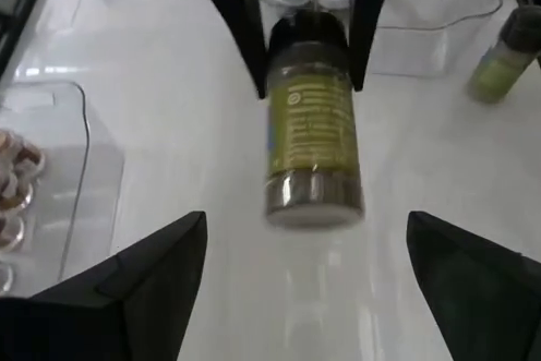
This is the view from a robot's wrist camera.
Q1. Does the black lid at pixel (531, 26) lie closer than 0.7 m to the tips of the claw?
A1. Yes

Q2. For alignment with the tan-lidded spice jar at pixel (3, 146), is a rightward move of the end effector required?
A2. No

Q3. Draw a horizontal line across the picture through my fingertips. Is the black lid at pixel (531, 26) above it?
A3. Yes

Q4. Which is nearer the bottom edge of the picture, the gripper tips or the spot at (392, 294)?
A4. The spot at (392, 294)

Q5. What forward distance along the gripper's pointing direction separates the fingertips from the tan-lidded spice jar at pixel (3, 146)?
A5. About 0.261 m

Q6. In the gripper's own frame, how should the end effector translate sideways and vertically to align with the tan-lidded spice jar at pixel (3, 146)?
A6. Left by 0.304 m / down by 0.051 m

